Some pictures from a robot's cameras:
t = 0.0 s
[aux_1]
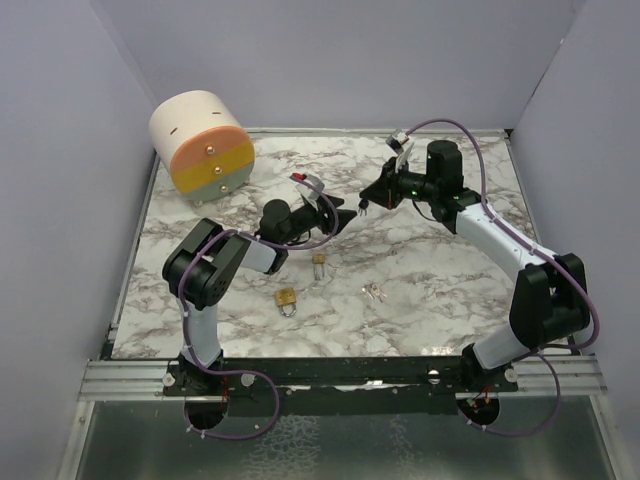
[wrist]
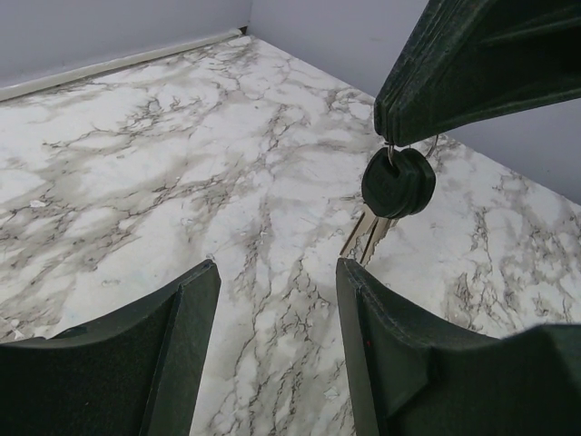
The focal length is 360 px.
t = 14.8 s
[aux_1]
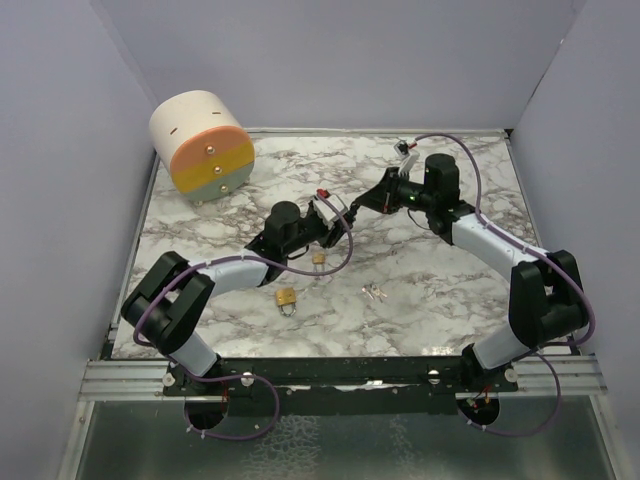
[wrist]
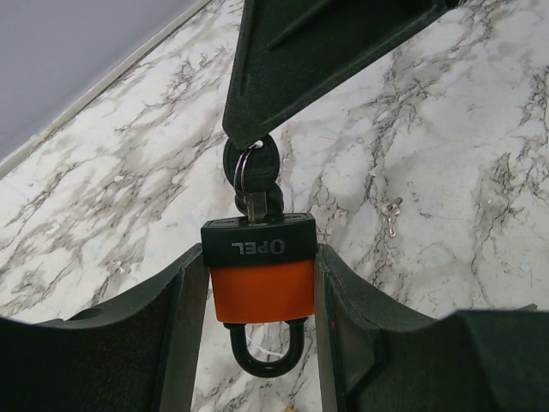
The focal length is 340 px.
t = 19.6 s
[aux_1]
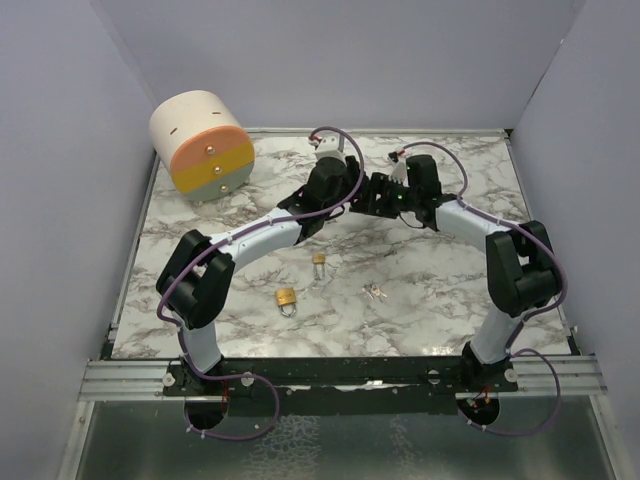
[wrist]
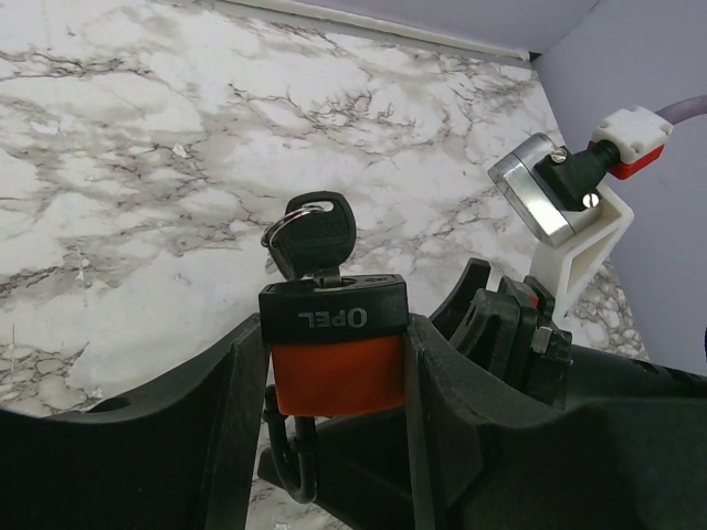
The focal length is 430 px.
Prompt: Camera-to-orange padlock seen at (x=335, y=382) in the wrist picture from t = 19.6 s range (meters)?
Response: 0.133

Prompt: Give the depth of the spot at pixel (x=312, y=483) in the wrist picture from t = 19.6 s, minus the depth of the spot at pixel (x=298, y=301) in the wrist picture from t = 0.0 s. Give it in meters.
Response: -0.141

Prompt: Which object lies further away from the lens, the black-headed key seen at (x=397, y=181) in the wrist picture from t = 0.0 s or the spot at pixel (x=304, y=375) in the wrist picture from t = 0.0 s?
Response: spot at pixel (x=304, y=375) in the wrist picture from t = 0.0 s

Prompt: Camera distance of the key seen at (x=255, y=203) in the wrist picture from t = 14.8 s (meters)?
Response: 0.141

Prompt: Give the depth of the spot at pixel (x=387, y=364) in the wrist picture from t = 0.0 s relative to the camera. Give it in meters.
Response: 0.075

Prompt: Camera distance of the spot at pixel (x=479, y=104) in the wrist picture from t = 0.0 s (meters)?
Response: 0.117

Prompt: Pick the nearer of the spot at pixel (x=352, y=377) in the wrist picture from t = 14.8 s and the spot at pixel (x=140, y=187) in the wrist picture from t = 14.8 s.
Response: spot at pixel (x=352, y=377) in the wrist picture from t = 14.8 s

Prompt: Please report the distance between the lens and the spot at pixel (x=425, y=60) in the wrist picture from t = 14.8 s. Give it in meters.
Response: 0.410

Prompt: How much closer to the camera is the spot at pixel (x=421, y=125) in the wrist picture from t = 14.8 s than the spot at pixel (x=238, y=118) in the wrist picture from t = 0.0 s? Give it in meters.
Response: 0.109

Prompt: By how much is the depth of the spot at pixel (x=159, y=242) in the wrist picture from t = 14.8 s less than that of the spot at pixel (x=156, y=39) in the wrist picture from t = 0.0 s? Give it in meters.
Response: 0.218

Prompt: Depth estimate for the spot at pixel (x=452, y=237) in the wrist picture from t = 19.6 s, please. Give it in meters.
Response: 0.443

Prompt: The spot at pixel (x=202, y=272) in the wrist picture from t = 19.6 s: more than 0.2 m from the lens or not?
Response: Yes.

